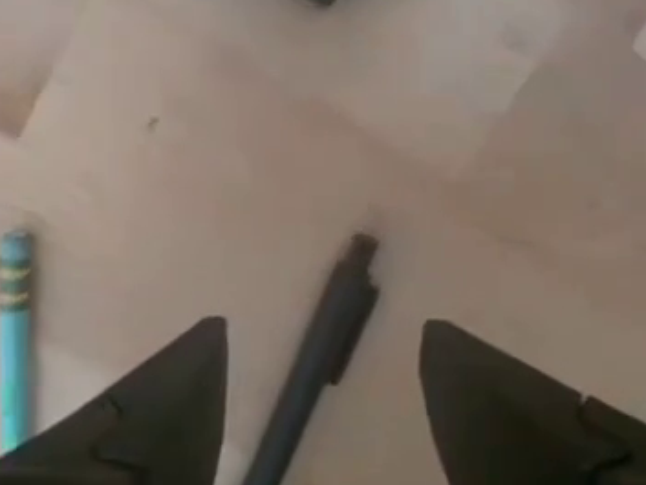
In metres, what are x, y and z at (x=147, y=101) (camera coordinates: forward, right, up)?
(0.139, -0.042, 0.034)

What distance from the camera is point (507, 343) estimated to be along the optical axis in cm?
15.2

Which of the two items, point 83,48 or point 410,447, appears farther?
point 410,447

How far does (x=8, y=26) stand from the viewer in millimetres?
136

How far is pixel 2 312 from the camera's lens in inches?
5.97

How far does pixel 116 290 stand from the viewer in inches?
6.00

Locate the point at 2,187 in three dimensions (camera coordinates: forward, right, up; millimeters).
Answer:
(146, -82, 14)

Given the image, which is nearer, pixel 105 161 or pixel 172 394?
pixel 172 394

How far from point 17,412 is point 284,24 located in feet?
0.411

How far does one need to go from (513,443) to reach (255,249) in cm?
8.8

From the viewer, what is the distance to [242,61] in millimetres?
136

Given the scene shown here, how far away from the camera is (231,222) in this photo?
0.481 feet

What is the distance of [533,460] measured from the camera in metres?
0.069

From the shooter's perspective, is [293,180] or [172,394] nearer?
[172,394]

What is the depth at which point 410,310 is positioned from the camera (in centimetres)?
15.1

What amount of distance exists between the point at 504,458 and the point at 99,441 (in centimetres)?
4.9

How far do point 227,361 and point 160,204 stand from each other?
76mm

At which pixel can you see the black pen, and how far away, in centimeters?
(308,366), 15.0 centimeters
